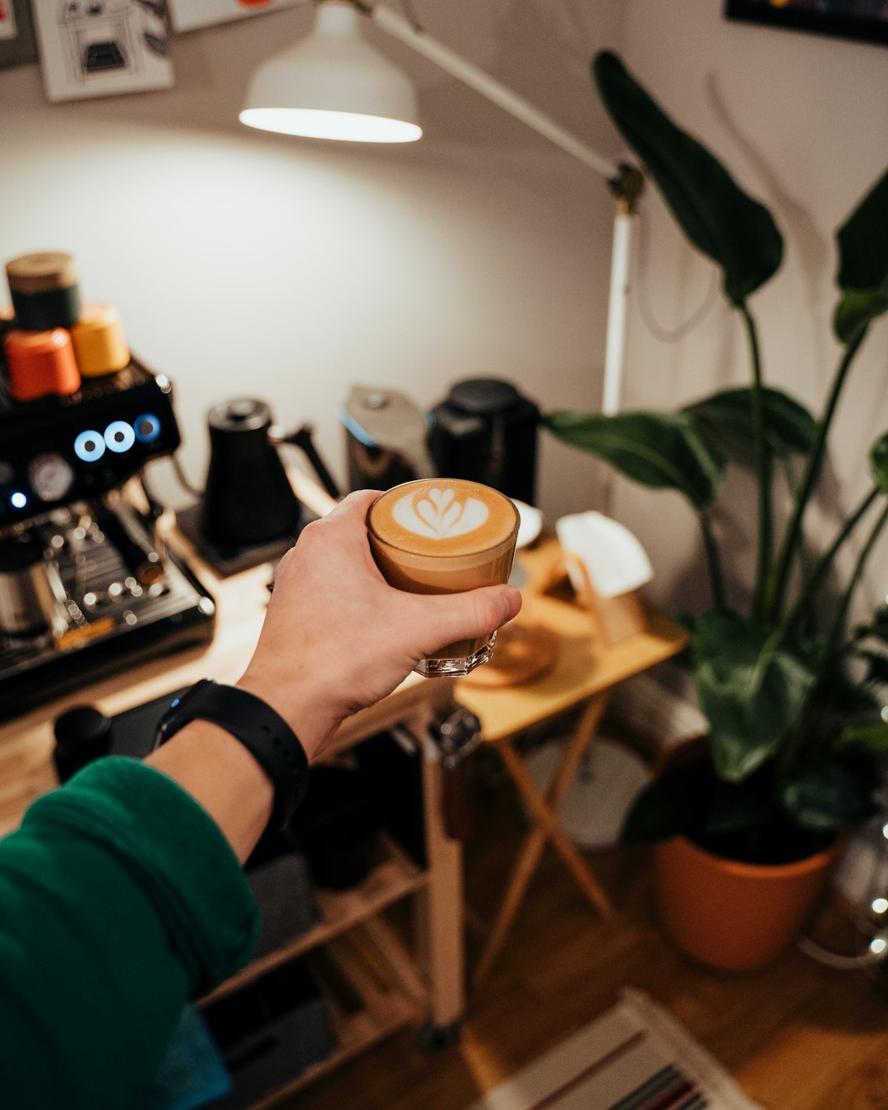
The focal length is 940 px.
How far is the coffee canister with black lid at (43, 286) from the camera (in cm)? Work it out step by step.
Edges: (43, 251), (43, 330)
Real span ~ 10.3 cm
Span in pixels = 330 - 251 = 79 px
Distance = focal length * real span / span in pixels = 940 * 10.3 / 79 = 122.6 cm
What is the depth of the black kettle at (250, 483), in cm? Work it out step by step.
Edges: (246, 397), (246, 547)
Real span ~ 23.7 cm
Span in pixels = 547 - 397 = 150 px
Distance = focal length * real span / span in pixels = 940 * 23.7 / 150 = 148.5 cm
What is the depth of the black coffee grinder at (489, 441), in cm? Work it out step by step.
Edges: (503, 380), (504, 494)
Real span ~ 21.1 cm
Span in pixels = sqrt((504 - 503)**2 + (494 - 380)**2) = 114 px
Distance = focal length * real span / span in pixels = 940 * 21.1 / 114 = 174.0 cm
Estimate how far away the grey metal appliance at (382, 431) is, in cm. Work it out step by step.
Edges: (387, 389), (387, 489)
Real span ~ 16.6 cm
Span in pixels = 489 - 389 = 100 px
Distance = focal length * real span / span in pixels = 940 * 16.6 / 100 = 156.0 cm
